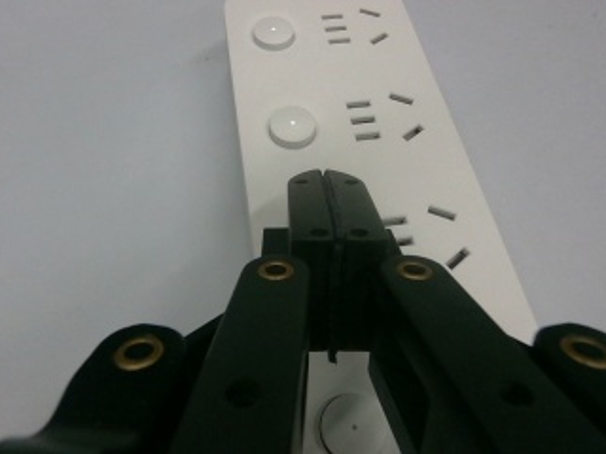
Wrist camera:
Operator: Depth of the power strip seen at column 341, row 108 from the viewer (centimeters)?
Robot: 13
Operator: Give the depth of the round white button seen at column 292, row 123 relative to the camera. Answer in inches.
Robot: 5
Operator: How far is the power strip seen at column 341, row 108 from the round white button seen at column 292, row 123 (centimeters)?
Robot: 2
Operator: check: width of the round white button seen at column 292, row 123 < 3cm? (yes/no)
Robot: yes
